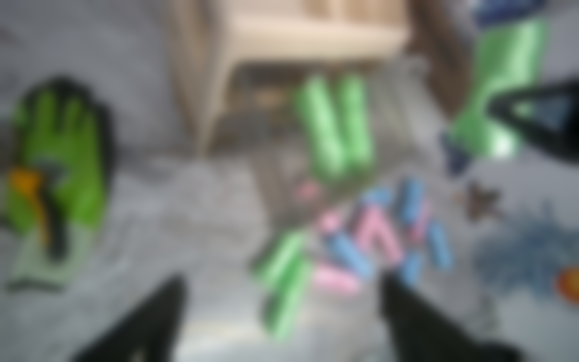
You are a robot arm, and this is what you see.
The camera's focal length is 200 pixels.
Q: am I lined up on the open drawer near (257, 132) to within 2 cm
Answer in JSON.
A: {"estimate": false}
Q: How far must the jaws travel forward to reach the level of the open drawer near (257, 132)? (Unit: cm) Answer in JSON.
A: {"estimate_cm": 8.8}
